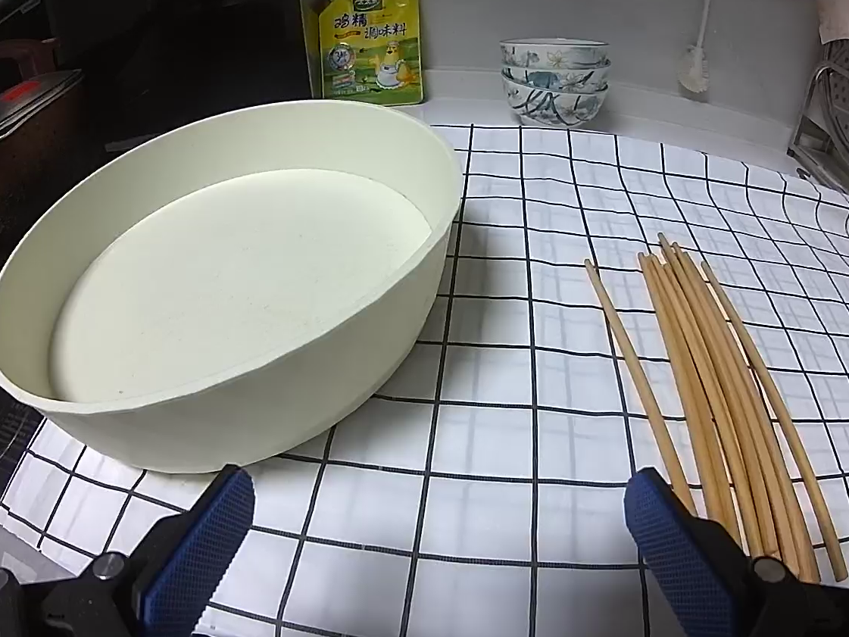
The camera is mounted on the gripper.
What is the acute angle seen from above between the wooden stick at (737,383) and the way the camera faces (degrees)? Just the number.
12
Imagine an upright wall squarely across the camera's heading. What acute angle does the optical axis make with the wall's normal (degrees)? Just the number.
44
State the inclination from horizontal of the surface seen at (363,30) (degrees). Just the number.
72
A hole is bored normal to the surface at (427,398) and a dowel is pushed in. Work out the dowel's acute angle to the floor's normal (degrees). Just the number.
0
